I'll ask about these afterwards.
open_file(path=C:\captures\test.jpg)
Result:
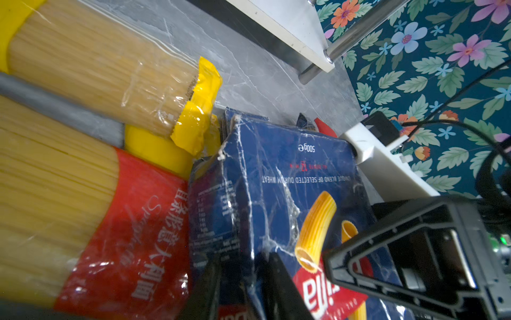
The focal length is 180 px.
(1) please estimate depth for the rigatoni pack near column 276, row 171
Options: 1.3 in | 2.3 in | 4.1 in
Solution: 4.1 in
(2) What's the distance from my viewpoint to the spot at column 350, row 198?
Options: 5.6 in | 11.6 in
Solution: 5.6 in
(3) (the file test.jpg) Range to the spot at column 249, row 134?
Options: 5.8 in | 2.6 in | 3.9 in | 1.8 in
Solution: 3.9 in
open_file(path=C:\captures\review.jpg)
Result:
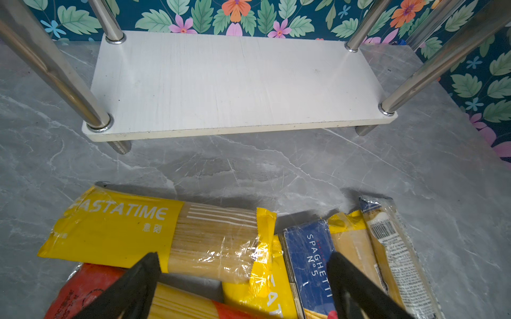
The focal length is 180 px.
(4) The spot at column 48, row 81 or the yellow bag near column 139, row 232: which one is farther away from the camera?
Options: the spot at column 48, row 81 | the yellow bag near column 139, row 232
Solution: the yellow bag near column 139, row 232
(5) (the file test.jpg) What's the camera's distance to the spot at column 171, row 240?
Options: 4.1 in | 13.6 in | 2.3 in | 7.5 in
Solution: 4.1 in
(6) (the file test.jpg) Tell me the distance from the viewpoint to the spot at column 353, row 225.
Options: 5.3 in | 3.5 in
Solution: 5.3 in
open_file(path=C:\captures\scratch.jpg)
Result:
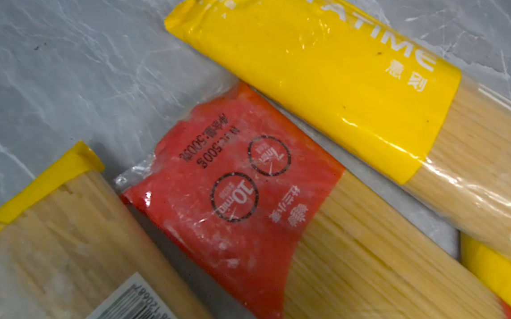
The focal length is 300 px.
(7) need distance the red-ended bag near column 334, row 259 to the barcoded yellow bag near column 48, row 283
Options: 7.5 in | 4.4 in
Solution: 4.4 in
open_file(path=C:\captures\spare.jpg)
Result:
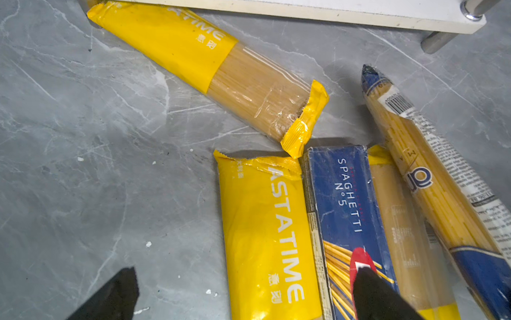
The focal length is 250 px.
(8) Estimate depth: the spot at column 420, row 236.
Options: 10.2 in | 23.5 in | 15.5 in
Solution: 10.2 in
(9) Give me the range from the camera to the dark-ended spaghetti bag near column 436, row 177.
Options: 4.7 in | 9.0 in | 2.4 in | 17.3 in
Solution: 9.0 in
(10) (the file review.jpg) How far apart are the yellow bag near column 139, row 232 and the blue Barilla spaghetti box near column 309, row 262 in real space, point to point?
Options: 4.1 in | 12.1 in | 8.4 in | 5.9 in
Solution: 8.4 in
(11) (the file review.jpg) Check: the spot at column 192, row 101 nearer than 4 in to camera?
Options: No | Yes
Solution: No
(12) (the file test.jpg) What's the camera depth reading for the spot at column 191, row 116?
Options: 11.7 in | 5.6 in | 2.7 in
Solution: 5.6 in
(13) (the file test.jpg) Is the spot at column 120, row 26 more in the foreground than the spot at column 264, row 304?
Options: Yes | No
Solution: No
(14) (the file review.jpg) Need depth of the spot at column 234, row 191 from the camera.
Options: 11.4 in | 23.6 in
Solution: 11.4 in
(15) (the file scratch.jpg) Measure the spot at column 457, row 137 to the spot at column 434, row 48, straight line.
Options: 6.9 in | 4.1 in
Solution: 4.1 in
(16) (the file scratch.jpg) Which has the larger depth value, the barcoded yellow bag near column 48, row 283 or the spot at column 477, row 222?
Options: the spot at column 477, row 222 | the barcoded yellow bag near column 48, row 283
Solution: the spot at column 477, row 222
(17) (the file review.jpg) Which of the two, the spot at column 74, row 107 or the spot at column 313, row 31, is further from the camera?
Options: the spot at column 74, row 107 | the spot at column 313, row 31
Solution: the spot at column 313, row 31
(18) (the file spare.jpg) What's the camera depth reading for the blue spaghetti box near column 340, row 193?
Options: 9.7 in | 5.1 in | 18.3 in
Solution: 9.7 in
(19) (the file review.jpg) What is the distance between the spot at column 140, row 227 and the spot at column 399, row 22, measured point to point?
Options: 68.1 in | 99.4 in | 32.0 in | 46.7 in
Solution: 32.0 in
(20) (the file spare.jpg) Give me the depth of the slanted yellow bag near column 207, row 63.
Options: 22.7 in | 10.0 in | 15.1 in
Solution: 10.0 in
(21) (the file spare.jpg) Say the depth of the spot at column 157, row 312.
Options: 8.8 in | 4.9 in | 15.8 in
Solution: 8.8 in
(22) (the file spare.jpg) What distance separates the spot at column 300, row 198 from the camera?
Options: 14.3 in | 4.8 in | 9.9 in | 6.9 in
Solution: 9.9 in
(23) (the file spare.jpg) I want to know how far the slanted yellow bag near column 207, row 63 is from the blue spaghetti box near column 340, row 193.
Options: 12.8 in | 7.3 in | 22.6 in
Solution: 7.3 in
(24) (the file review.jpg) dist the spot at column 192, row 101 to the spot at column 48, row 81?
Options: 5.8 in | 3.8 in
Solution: 5.8 in
